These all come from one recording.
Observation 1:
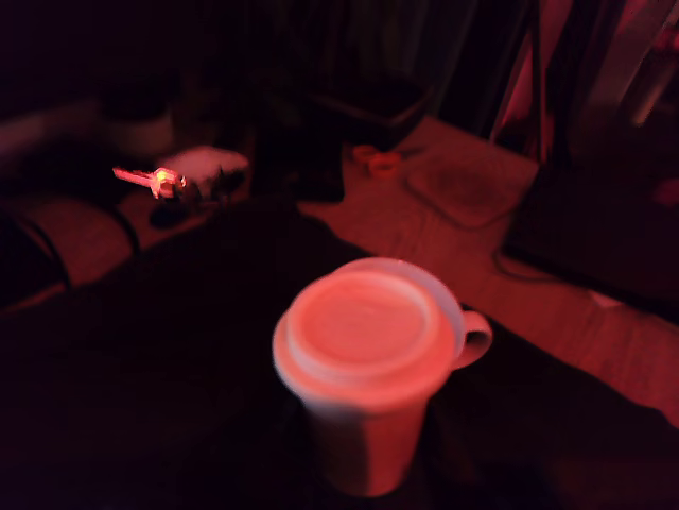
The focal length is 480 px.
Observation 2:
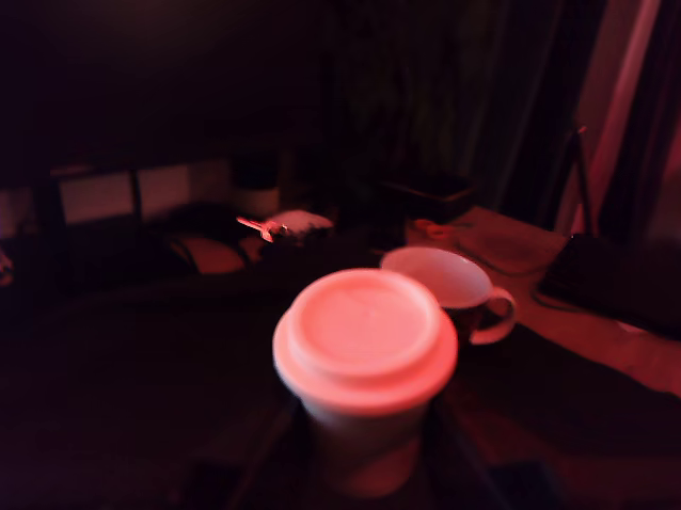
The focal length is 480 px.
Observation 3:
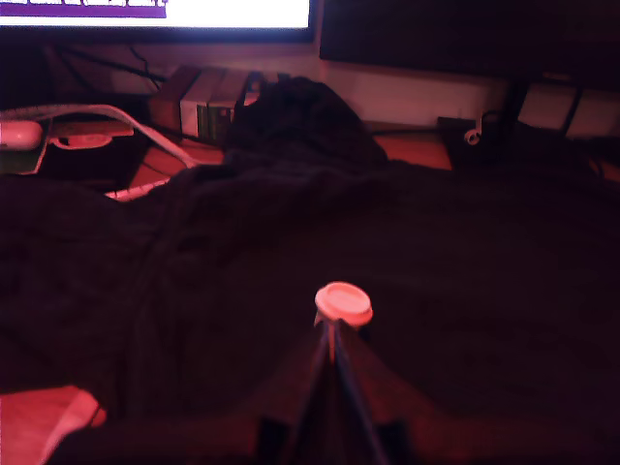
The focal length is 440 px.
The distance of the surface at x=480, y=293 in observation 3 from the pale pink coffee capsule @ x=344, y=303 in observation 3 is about fourteen centimetres.
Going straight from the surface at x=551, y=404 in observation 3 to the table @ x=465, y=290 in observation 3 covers ten centimetres.
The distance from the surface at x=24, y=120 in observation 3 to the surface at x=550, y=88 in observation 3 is sixty-six centimetres.
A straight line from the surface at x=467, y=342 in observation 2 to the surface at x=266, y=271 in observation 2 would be twenty centimetres long.
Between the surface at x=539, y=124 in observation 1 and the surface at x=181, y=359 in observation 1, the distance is one hundred fifteen centimetres.
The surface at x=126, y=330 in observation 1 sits thirty-one centimetres from the camera.
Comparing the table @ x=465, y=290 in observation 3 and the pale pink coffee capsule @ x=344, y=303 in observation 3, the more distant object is the table.
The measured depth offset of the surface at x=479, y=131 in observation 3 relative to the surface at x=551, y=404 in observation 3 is thirty-two centimetres.
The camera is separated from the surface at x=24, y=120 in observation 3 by forty-six centimetres.
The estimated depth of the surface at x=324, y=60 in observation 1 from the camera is forty-nine centimetres.
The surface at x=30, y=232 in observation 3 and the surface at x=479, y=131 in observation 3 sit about fifty-two centimetres from each other.
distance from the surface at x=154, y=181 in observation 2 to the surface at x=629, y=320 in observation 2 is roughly fifty-four centimetres
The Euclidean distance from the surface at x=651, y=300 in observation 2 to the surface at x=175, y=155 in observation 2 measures fifty centimetres.
